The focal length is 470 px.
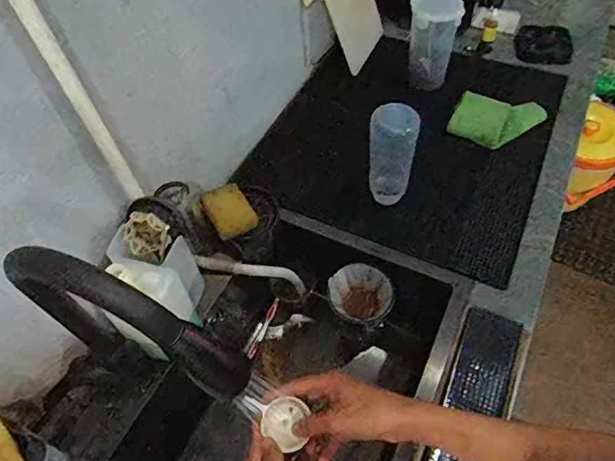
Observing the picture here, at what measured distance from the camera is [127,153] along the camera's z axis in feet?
2.225

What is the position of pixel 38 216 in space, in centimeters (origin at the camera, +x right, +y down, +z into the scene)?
(-33.4, -1.8, 58.9)

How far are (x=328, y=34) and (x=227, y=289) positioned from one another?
0.633 m

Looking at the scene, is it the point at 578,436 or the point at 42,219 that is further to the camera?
the point at 42,219

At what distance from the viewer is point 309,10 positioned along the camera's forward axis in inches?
40.56

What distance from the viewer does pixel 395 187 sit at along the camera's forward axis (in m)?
0.881

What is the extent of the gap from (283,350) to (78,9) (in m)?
0.712

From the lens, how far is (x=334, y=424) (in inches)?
20.97

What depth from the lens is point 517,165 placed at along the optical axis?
1.038 metres

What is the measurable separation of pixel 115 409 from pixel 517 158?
35.86 inches

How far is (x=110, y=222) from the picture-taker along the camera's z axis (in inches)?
27.34

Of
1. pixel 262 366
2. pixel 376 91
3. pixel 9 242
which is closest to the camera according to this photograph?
pixel 9 242

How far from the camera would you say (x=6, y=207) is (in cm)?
54.7

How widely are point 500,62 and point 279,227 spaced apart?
740mm

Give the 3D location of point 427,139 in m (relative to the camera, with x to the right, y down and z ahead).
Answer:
(0.264, -0.200, 1.036)

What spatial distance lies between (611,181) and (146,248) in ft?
6.436

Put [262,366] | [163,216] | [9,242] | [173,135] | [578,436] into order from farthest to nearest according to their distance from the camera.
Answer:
[262,366] → [173,135] → [163,216] → [9,242] → [578,436]

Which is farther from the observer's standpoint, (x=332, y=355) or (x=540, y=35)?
(x=540, y=35)

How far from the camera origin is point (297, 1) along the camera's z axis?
3.229 ft

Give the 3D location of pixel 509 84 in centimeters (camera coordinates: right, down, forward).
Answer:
(51.9, -37.6, 120.5)

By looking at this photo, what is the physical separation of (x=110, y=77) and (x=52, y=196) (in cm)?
17.0

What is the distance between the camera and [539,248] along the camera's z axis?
2.739 ft
